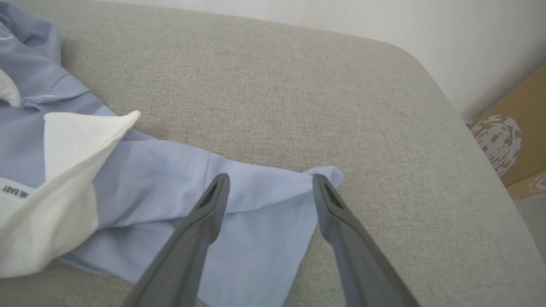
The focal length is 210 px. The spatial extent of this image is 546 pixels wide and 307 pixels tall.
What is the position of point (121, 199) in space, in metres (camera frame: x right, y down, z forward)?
(-0.105, 0.021, 0.143)

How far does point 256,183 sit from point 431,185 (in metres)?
0.185

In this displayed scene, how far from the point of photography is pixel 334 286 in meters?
0.158

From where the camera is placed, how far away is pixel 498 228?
0.205 metres

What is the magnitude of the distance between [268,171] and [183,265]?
108 mm

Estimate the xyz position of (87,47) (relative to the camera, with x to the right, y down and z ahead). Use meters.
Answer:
(-0.224, -0.148, 0.241)

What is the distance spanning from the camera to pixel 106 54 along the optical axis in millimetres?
238

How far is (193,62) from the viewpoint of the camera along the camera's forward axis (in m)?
0.253

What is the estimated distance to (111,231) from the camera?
14.4cm

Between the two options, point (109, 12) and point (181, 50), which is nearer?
point (181, 50)

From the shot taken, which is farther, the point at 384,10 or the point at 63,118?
the point at 384,10

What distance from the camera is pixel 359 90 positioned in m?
0.280

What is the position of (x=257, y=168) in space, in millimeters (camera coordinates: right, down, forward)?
(-13, -1, 169)

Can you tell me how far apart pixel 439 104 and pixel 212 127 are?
32.4 cm

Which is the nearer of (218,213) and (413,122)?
(218,213)

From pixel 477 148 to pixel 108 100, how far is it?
0.440 meters

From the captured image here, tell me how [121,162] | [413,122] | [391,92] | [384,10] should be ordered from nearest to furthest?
[121,162] < [413,122] < [391,92] < [384,10]

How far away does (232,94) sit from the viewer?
23.3cm

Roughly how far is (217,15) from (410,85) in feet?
1.094

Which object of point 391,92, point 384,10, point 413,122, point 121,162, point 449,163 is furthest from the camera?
point 384,10

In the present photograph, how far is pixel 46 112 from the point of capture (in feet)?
0.517

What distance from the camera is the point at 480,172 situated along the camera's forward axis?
9.60 inches

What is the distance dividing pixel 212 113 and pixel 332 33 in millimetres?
302
